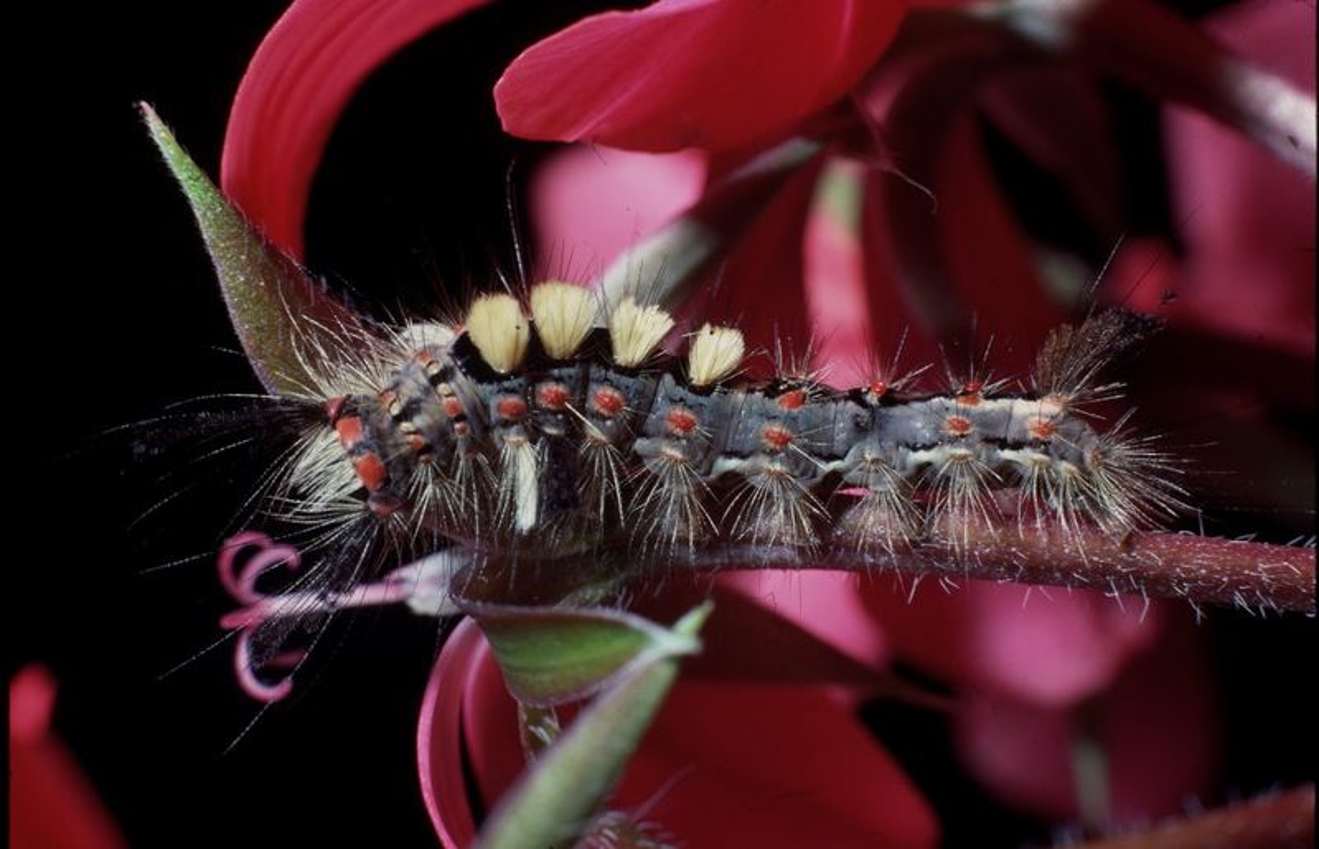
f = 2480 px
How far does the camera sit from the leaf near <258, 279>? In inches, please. 3.3 inches
